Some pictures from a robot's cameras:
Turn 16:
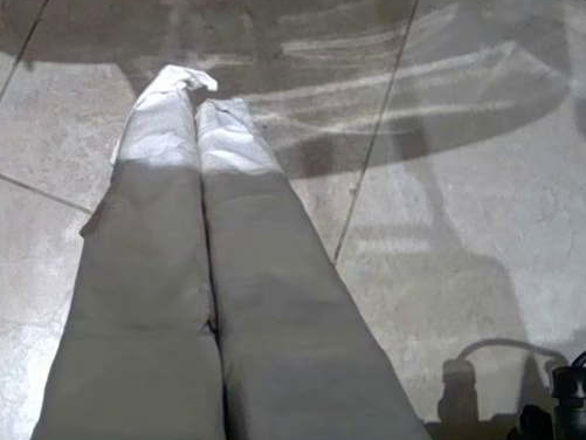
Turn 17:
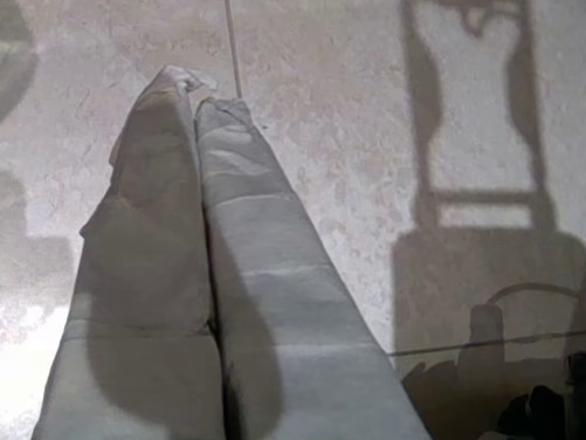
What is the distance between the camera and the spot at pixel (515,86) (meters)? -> 0.716 meters
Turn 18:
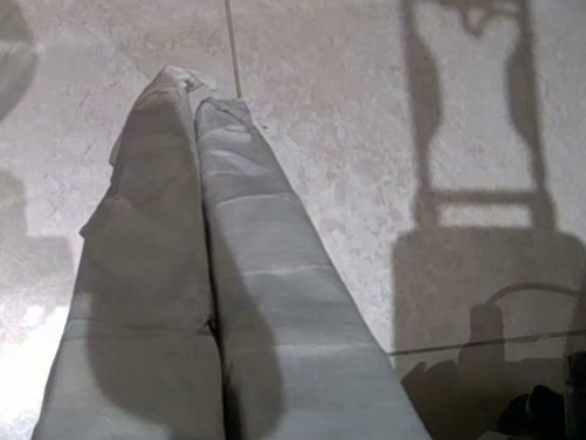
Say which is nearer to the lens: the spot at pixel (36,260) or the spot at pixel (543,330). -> the spot at pixel (36,260)
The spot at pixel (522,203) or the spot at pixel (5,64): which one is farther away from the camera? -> the spot at pixel (522,203)
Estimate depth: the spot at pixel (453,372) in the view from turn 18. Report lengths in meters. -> 0.673 meters
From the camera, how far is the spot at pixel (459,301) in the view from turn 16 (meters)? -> 0.719 meters
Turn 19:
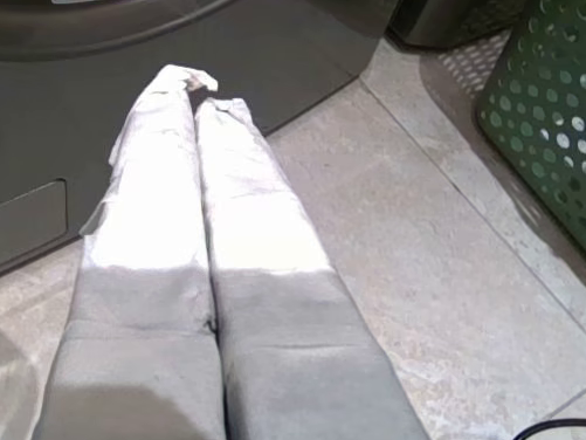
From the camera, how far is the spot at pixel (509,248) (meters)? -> 0.885 meters
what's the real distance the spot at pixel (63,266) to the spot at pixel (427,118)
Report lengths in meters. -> 0.463 meters
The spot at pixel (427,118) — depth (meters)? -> 0.949 meters
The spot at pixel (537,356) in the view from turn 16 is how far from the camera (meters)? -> 0.725 meters
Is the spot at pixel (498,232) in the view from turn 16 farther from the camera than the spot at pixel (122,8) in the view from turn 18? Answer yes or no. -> yes
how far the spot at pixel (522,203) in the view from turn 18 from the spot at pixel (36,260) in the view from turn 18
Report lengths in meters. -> 0.412 meters
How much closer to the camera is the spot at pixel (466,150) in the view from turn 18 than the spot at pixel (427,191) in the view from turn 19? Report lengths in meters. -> 0.200 meters
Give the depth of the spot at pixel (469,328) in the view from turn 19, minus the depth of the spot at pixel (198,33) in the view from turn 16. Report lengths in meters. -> 0.118 meters
